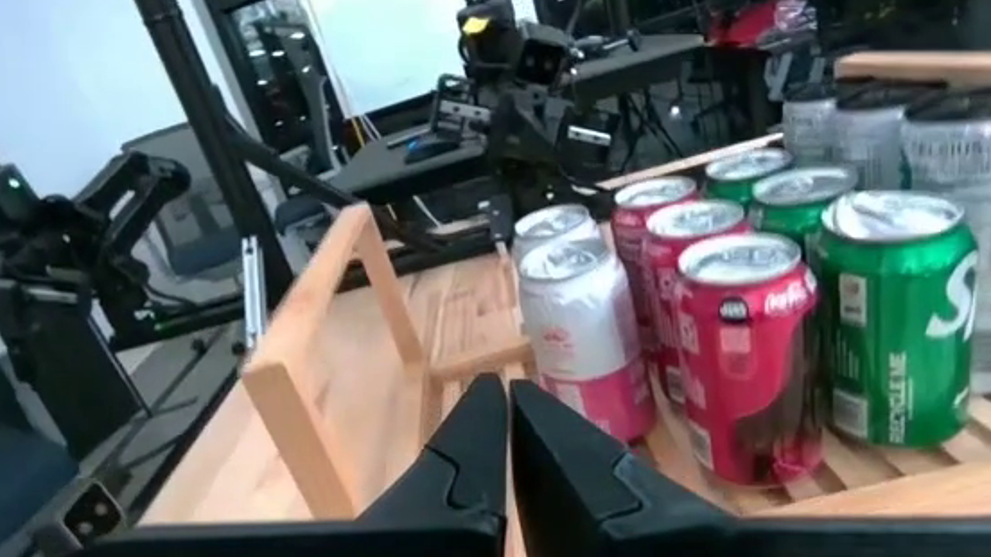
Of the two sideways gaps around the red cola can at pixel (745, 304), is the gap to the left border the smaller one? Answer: No
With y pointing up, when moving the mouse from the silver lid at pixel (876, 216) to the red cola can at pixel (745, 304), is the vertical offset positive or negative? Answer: Negative
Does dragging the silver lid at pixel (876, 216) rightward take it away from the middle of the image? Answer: Yes
